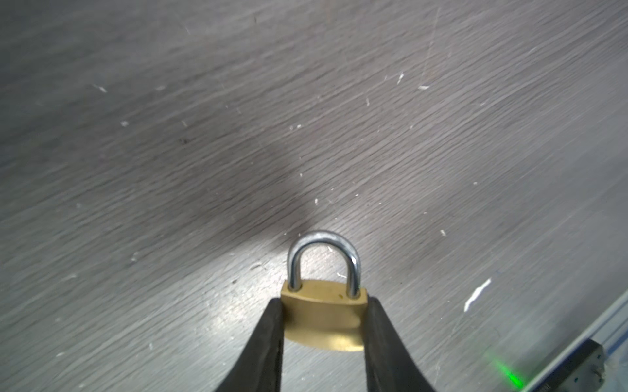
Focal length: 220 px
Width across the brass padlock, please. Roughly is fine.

Roughly 35 millimetres

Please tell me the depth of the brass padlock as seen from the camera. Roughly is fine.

Roughly 86 millimetres

